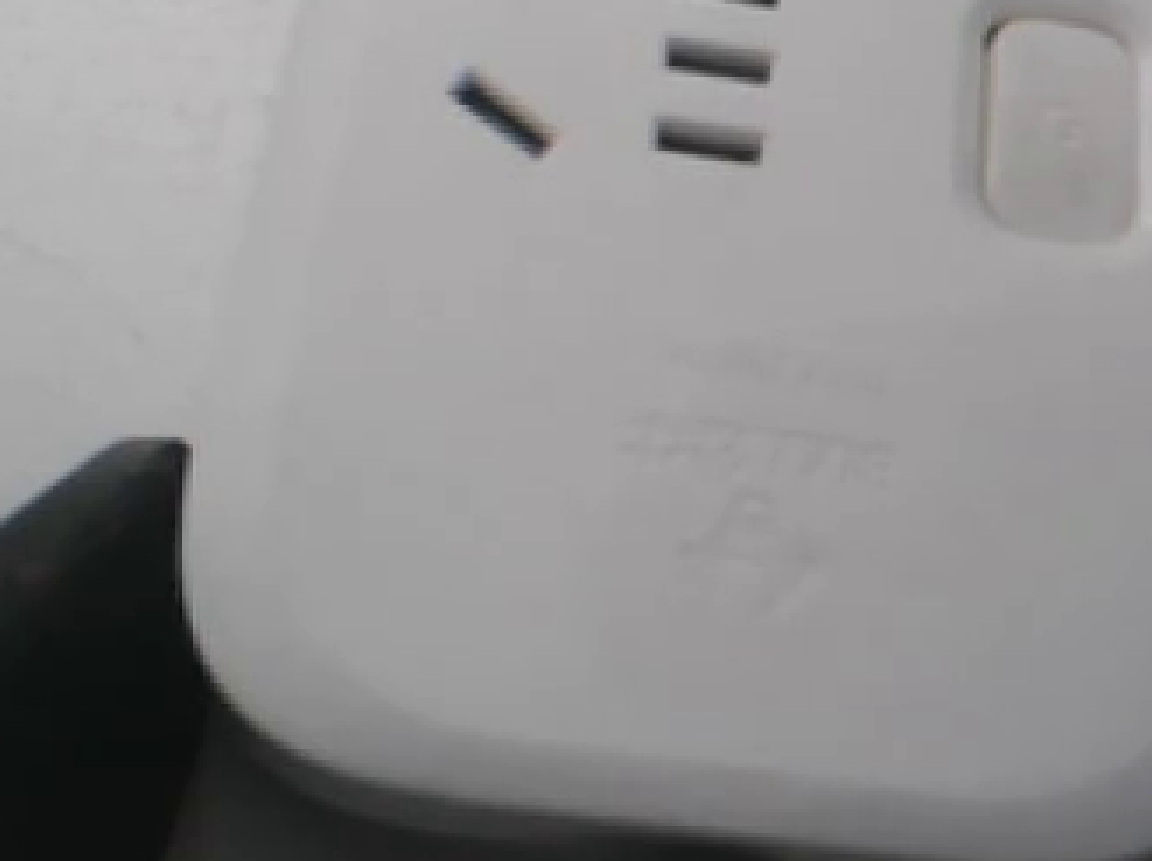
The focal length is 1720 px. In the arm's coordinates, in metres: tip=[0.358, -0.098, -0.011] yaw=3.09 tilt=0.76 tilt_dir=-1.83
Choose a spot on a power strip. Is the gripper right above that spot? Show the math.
Power strip: pixel (737, 435)
Going straight down, the gripper lands at: (742, 644)
Offset right in the image ≈ -0.006 m
Offset up in the image ≈ 0.008 m
Image right, in the arm's axes = (cos(yaw), sin(yaw)) = (cos(3.09), sin(3.09)) = (-0.999, 0.052)
Image up, in the arm's axes = (-sin(yaw), cos(yaw)) = (-0.052, -0.999)
Move = offset right × image right + offset up × image up = -0.006 × (-0.999, 0.052) + 0.008 × (-0.052, -0.999) = (0.006, -0.008) m
New position = tip + move = (0.358, -0.098) + (0.006, -0.008) = (0.364, -0.106) m
Distance to move = √(0.006² + (-0.008)²) = 0.010 m
Lined up (within 0.02 m)? 0.010 < 0.02, so yes
